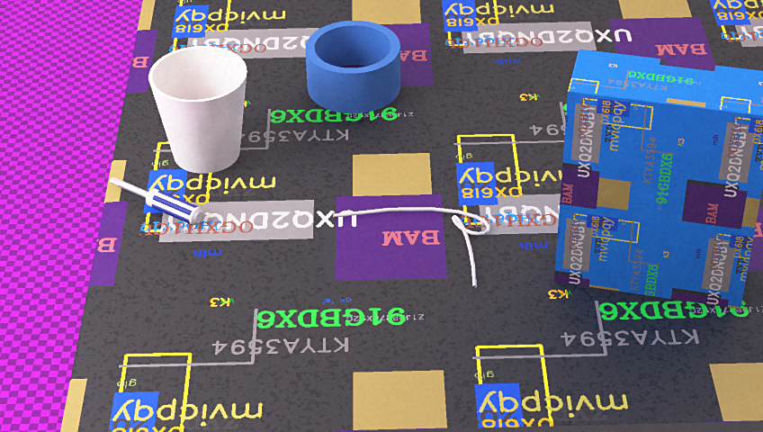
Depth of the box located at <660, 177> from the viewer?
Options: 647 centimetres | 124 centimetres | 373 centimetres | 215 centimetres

124 centimetres

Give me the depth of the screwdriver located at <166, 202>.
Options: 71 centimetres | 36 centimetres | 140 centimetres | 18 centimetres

140 centimetres

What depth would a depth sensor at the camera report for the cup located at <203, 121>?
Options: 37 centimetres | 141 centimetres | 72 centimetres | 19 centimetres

141 centimetres

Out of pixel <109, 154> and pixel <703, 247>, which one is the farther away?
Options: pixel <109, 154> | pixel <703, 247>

pixel <109, 154>

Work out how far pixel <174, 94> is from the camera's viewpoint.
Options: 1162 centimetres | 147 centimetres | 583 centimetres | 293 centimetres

147 centimetres

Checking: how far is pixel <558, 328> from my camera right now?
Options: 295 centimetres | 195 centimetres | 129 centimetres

129 centimetres

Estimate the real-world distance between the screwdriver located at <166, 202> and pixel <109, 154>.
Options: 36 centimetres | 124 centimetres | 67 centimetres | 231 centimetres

124 centimetres

